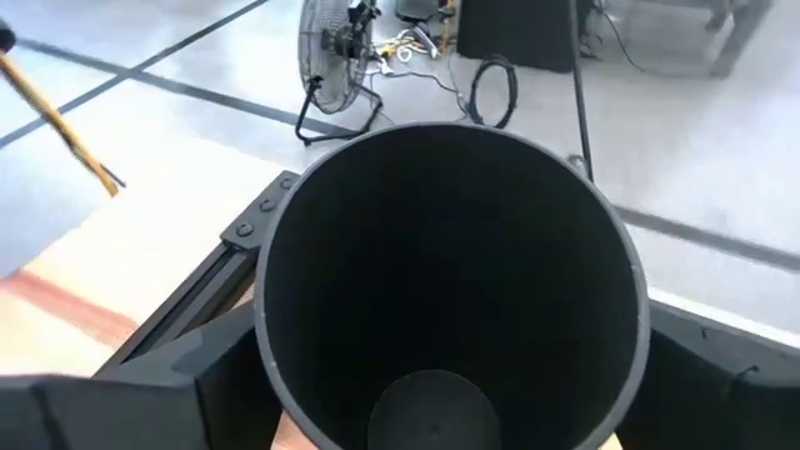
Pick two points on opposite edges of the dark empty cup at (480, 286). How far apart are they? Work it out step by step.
Physical size ≈ 7.3 cm
Opposite edges: (256, 286), (645, 286)
Size in the image = 645 − 256 = 389 px
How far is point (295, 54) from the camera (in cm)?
211.1
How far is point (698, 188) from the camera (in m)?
1.427
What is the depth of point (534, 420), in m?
0.119
